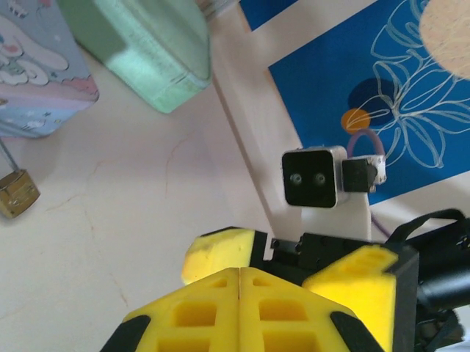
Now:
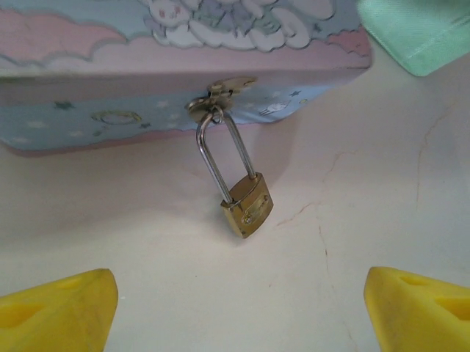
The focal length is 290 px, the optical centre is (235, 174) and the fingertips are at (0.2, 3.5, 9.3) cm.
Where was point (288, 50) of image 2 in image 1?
[31, 86]
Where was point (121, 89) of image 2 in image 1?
out of view
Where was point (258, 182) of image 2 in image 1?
[21, 175]
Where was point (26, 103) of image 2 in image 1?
out of view
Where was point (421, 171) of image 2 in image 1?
[169, 174]
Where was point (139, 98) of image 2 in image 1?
out of view
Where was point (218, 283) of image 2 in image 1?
out of view
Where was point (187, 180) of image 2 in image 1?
out of view
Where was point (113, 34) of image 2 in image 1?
out of view
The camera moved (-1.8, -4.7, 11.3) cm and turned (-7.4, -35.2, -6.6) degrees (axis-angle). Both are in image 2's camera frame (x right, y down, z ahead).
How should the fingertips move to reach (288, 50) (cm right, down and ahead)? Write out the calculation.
Same point in image 1: (31, 86)
Lens distortion: too large to triangulate
Depth ≈ 12.1 cm
Right of the camera = (x − centre x) × depth ÷ focal length = (288 − 235) × 12.1 ÷ 290 = 2.2 cm
Down from the camera = (y − centre y) × depth ÷ focal length = (50 − 174) × 12.1 ÷ 290 = -5.2 cm
Offset = (right, down, depth) − fingertips = (2.2, -5.2, 12.1) − (0.2, 3.5, 9.3) = (2.0, -8.7, 2.8) cm
Between the fingers? no
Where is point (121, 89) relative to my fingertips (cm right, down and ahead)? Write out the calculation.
Same point in image 1: out of view, so can't triangulate
Depth ≈ 9.3 cm
Right of the camera = (x − centre x) × depth ÷ focal length = (121 − 235) × 9.3 ÷ 290 = -3.7 cm
Down from the camera = (y − centre y) × depth ÷ focal length = (89 − 174) × 9.3 ÷ 290 = -2.7 cm
Offset = (right, down, depth) − fingertips = (-3.7, -2.7, 9.3) − (0.2, 3.5, 9.3) = (-3.9, -6.2, 0.0) cm
Between the fingers? no
